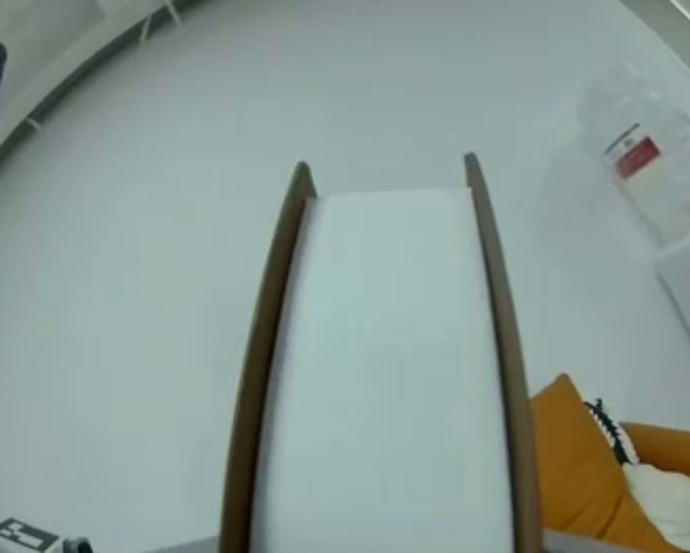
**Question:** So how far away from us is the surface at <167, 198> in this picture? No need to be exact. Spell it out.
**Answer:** Eighty-nine centimetres.

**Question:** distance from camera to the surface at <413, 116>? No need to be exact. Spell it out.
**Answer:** Ninety centimetres.

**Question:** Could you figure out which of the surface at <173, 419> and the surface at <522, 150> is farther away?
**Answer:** The surface at <522, 150>.

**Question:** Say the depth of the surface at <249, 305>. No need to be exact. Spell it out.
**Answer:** Seventy-six centimetres.

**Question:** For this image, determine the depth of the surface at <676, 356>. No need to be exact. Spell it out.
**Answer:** Sixty-one centimetres.

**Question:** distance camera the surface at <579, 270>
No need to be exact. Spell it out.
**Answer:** Seventy-two centimetres.

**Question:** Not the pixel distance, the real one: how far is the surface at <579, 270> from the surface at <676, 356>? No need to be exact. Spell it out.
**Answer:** Forty-two centimetres.

